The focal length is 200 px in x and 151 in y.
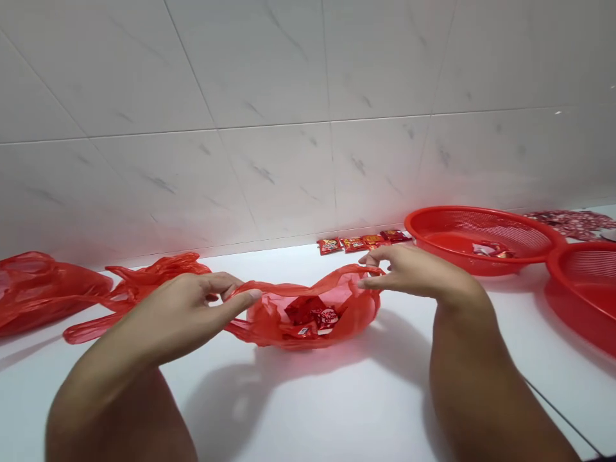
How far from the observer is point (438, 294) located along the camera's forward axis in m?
0.199

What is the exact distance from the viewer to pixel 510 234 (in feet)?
2.021

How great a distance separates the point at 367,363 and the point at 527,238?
0.697m

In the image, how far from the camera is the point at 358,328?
1.051ft

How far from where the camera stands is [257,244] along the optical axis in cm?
70.7

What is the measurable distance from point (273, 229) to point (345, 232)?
0.244 metres

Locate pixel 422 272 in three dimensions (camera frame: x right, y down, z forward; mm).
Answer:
(124, 59, 209)

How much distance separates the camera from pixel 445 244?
1.937 ft

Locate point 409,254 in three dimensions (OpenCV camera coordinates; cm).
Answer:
(12.1, 3.6, 23.1)

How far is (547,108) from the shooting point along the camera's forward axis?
1.611 ft

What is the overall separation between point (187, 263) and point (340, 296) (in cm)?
43.3

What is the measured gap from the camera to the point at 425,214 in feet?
1.867

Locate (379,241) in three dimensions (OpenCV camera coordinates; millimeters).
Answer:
(235, 45, 646)

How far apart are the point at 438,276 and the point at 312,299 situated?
0.972 feet

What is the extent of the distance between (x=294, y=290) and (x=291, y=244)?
409mm

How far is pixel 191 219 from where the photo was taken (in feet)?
2.007

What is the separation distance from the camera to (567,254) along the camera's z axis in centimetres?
35.6
